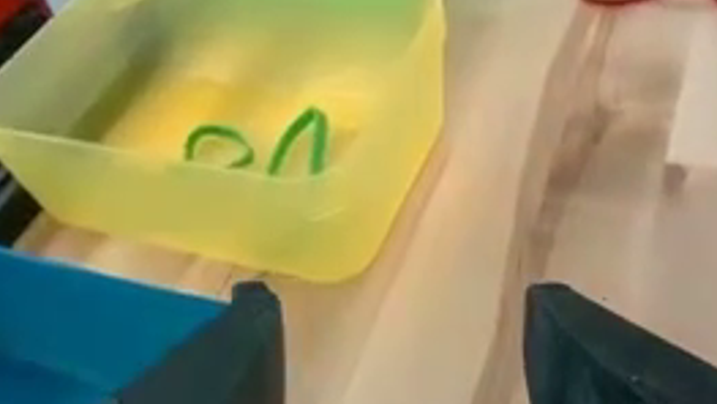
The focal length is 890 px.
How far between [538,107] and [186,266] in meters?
0.170

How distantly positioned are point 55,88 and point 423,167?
0.585ft

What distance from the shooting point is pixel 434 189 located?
0.375 meters

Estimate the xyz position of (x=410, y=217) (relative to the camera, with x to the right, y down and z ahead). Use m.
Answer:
(0.021, 0.006, 0.368)

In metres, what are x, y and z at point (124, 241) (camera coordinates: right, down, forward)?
(-0.104, 0.017, 0.390)

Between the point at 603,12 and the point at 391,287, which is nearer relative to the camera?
the point at 391,287

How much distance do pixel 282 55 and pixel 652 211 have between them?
19.4 centimetres

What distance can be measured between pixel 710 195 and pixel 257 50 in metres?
0.223

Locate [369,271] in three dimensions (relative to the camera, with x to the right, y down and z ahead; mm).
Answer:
(4, 27, 351)

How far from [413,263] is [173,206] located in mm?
97

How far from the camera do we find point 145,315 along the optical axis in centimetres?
28.7

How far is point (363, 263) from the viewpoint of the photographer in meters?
0.350

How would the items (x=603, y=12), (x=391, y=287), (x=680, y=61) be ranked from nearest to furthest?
1. (x=391, y=287)
2. (x=680, y=61)
3. (x=603, y=12)

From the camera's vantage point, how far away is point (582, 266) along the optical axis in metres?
0.332

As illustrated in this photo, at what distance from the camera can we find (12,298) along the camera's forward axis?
32.1 centimetres

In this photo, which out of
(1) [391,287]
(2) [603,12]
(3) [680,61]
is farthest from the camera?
(2) [603,12]

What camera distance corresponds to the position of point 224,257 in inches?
14.47

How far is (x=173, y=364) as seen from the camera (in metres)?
0.082

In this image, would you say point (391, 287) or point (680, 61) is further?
point (680, 61)

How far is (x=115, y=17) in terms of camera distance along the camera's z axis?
0.441 metres

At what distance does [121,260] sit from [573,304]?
0.310m

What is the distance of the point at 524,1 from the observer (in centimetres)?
45.6
